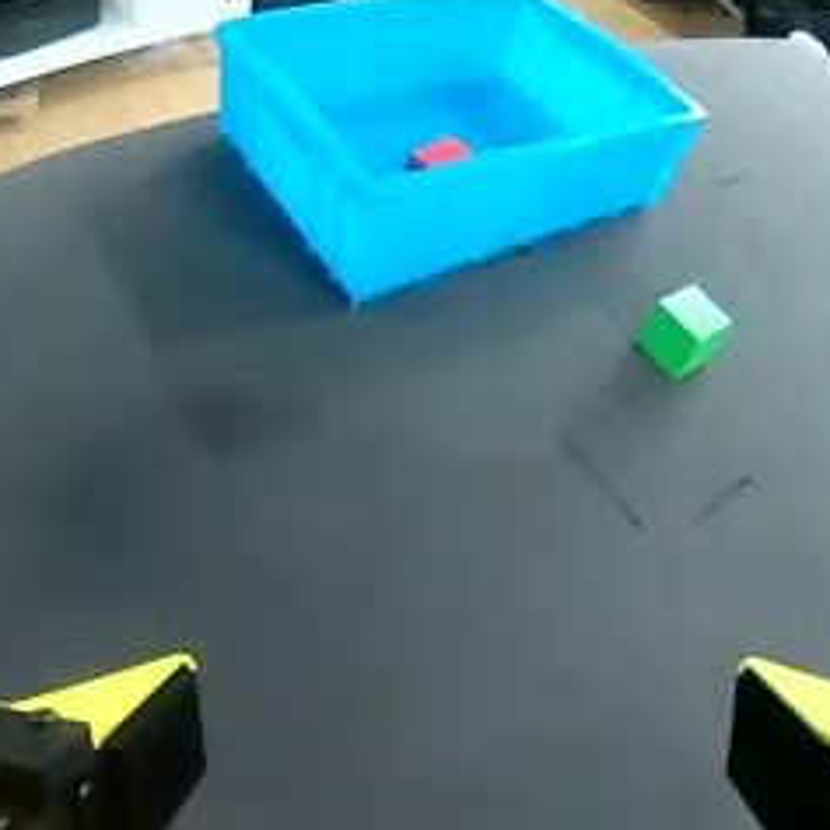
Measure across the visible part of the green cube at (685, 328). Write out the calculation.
True size ≈ 4.3 cm
Endpoints: (652, 366), (710, 301)
Size in pixels = √((710 − 652)² + (366 − 301)²) = 87 px
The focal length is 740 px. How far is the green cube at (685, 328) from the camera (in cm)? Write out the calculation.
Depth = focal length × true size / size in pixels = 740 × 4.3 / 87 = 36.6 cm
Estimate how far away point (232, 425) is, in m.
0.285
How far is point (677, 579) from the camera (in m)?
0.283
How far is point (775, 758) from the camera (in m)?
0.089
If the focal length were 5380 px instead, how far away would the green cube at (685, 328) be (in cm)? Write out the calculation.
Depth = focal length × true size / size in pixels = 5380 × 4.3 / 87 = 265.9 cm
